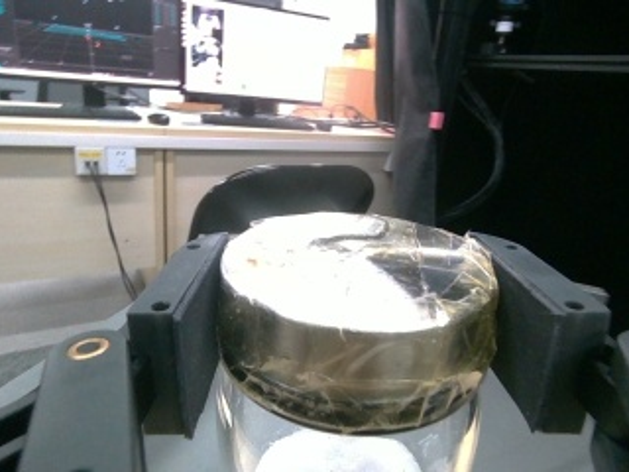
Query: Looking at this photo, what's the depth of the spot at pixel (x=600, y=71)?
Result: 1.09 meters
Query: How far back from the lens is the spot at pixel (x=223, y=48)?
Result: 1.67 meters
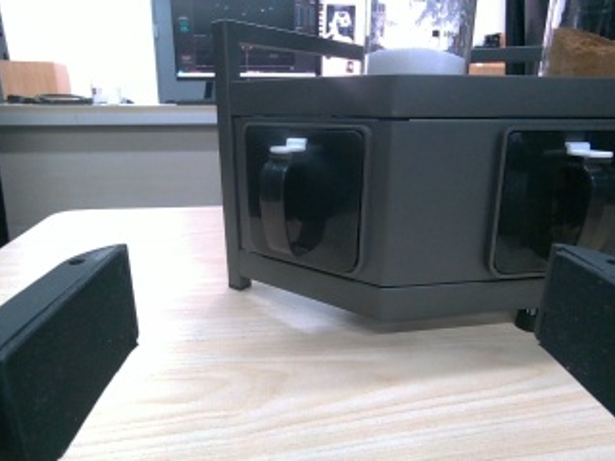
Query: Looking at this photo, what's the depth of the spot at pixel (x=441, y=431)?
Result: 0.13 meters
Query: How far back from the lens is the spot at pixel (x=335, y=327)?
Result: 0.20 meters
